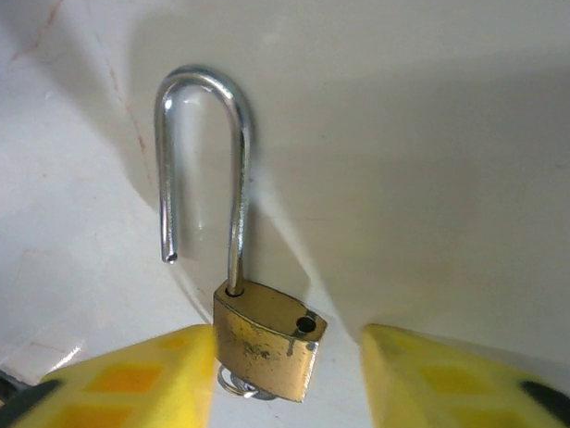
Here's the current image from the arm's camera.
Question: The padlock at [267, 346] or the spot at [108, 283], farther from camera?
Answer: the spot at [108, 283]

Question: What's the depth to the spot at [207, 279]? A rough figure will do.
Answer: 11cm

Question: the depth at the spot at [180, 308]? A rough figure will do.
Answer: 12cm

Question: So how far is the padlock at [267, 346] from the spot at [207, 279]? A rough figure will do.
Answer: 3cm

Question: Is the distance from the camera to the spot at [307, 301] greater than the distance to the spot at [381, 175]? Return a boolean.
Answer: true

Question: Tell me the distance from the camera to the spot at [204, 280]. A rough figure will do.
Answer: 11cm

Question: Depth estimate for the spot at [39, 128], please. A rough figure will do.
Answer: 11cm

